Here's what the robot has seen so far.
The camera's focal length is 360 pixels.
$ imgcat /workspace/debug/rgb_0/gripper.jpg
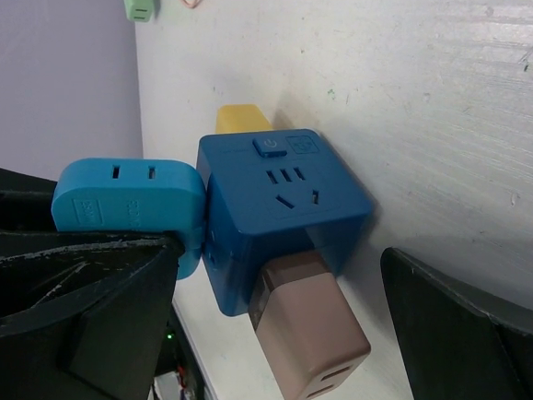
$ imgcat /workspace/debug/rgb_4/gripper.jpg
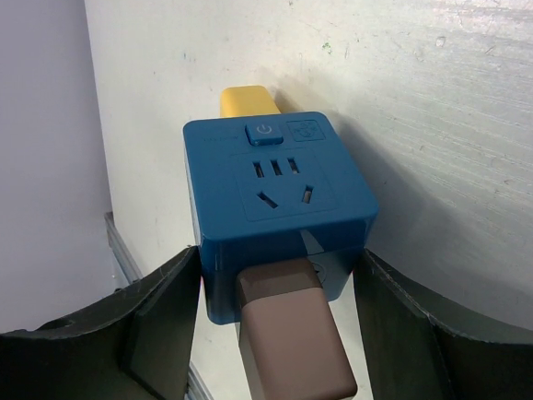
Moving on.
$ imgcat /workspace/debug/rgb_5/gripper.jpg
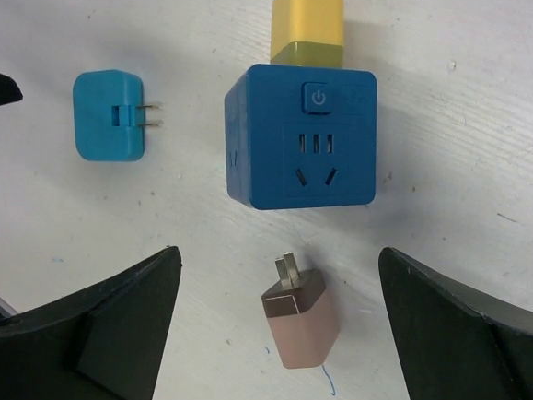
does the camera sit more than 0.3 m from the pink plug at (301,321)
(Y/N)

N

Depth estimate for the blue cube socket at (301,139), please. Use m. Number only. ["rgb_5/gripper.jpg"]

0.152

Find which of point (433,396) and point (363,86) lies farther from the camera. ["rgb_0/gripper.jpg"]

point (363,86)

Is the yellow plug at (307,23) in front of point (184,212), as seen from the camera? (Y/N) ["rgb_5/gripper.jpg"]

Y

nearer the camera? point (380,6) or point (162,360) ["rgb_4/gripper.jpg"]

point (162,360)

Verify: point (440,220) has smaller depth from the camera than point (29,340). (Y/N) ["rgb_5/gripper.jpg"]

N

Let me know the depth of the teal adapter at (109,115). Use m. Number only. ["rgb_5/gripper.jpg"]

0.266

